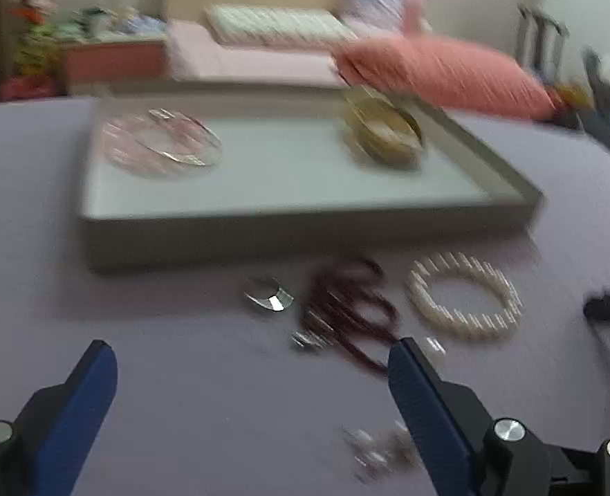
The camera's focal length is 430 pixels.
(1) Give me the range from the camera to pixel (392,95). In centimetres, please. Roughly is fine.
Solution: 44 cm.
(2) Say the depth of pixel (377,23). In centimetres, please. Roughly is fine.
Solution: 207 cm.
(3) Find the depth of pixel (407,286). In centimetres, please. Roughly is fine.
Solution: 24 cm.
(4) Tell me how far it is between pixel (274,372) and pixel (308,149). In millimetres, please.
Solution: 220 mm.
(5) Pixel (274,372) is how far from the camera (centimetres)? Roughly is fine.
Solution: 18 cm.
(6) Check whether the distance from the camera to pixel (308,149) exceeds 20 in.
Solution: No.
